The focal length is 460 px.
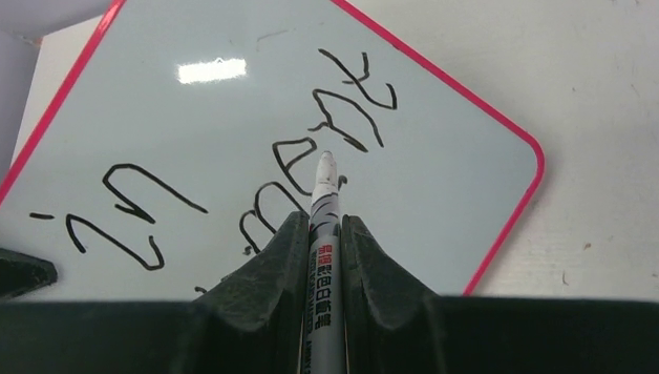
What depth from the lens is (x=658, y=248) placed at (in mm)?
298

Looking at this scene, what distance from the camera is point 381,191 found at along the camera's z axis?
31.4 centimetres

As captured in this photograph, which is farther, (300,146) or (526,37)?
(526,37)

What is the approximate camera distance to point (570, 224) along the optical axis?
0.326 metres

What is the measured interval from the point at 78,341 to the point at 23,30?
95.2 cm

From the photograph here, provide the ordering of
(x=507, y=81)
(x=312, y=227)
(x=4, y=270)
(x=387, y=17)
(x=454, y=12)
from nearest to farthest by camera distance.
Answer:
(x=312, y=227) < (x=4, y=270) < (x=507, y=81) < (x=454, y=12) < (x=387, y=17)

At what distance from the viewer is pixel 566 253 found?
32.3 centimetres

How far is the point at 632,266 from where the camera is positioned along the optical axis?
303mm

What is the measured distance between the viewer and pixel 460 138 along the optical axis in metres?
0.311

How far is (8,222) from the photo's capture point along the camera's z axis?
0.924 feet

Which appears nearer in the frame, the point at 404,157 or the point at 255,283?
the point at 255,283

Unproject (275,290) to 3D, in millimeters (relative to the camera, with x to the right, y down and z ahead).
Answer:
(-10, 19, 84)

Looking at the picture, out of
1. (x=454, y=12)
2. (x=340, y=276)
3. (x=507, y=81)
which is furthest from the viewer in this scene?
(x=454, y=12)

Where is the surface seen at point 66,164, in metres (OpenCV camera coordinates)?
(-0.165, -0.014, 0.286)

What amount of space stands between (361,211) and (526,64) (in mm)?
189

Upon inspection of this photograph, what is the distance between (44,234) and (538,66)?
380 millimetres

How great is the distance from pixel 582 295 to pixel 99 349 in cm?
34.5

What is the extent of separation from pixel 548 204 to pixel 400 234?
0.383ft

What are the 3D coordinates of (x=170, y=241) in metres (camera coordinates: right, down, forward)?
(-0.108, 0.036, 0.311)

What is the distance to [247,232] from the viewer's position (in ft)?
1.038

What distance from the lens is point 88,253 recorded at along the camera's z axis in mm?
301

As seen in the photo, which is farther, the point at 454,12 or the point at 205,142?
the point at 454,12
